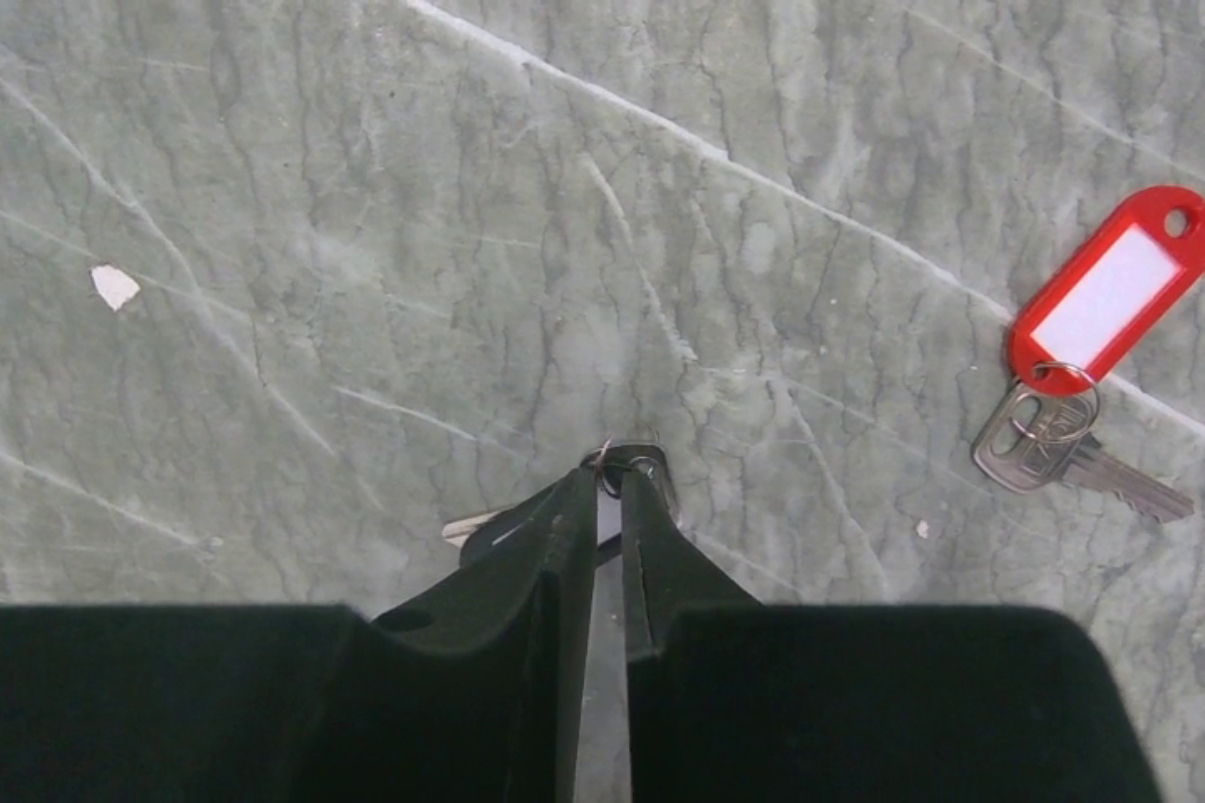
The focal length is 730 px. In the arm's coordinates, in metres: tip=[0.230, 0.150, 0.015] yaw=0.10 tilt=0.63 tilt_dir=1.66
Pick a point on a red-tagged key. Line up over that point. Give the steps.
Red-tagged key: at (1143, 258)
Going straight down, the gripper lands at: (606, 470)
Offset right in the picture ≈ 0.110 m
Offset up in the picture ≈ 0.046 m
Picture right, in the arm's axes = (cos(yaw), sin(yaw)) = (cos(0.10), sin(0.10)) = (0.995, 0.100)
Picture up, in the arm's axes = (-sin(yaw), cos(yaw)) = (-0.100, 0.995)
Move = offset right × picture right + offset up × picture up = 0.110 × (0.995, 0.100) + 0.046 × (-0.100, 0.995) = (0.105, 0.057) m
Target = tip + move = (0.230, 0.150) + (0.105, 0.057) = (0.335, 0.207) m
Length of the move = √(0.105² + 0.057²) = 0.119 m
Lined up to begin with (within 0.02 m)? 0.119 ≥ 0.02, so no
